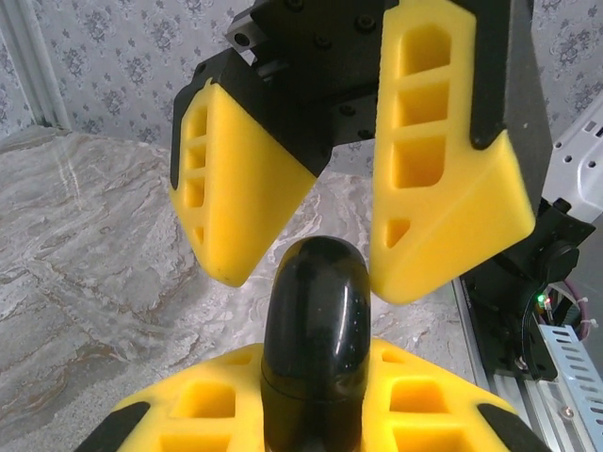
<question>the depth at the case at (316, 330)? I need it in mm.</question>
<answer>63 mm.</answer>
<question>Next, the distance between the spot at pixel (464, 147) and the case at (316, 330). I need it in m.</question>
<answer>0.043 m.</answer>
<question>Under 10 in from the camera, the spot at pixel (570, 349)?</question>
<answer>No.</answer>
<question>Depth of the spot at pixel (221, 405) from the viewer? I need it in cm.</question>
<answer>6.9 cm.</answer>
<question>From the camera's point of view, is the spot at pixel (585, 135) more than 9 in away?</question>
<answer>Yes.</answer>
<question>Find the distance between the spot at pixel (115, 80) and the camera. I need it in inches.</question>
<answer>26.4 in.</answer>
